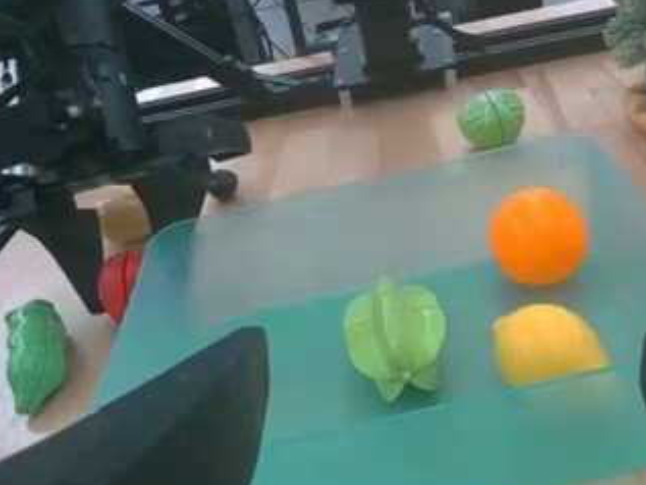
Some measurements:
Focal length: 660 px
(1) Of two statements, 'the yellow lemon is left of the centre' and 'the yellow lemon is right of the centre', which is true, the second or the first?
Solution: the second
(2) Treating the picture as a map oriented with north at the top, which is further south: the yellow lemon or the orange at 536,225?
Solution: the yellow lemon
(3) Which side of the frame should the arm head for if it wants to avoid the yellow lemon: left or right?
Solution: left
